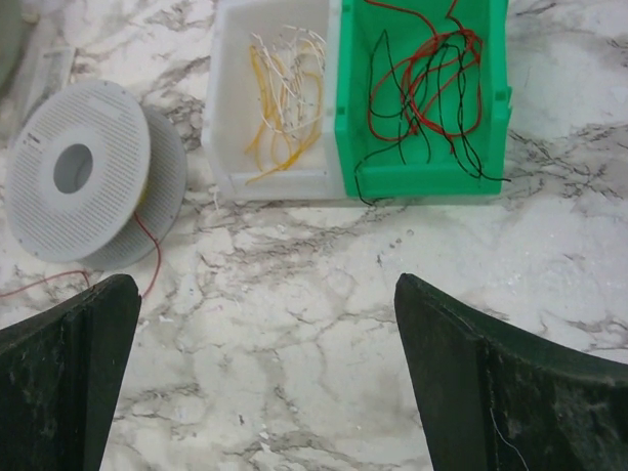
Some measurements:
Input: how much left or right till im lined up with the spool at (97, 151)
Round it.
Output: 18 cm to the left
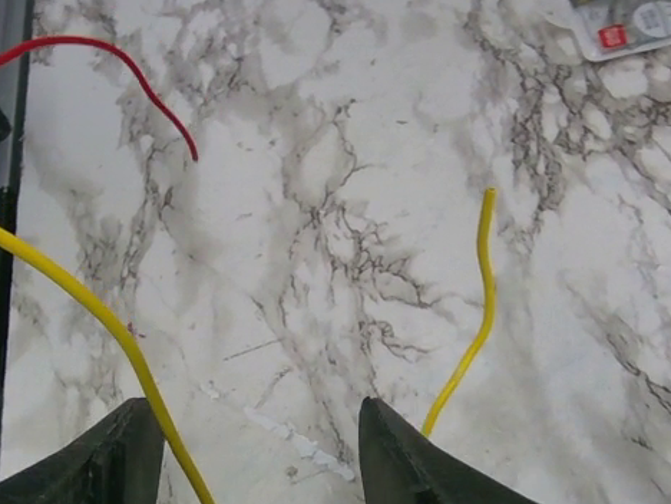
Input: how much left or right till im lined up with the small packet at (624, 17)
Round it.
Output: 20 cm to the right
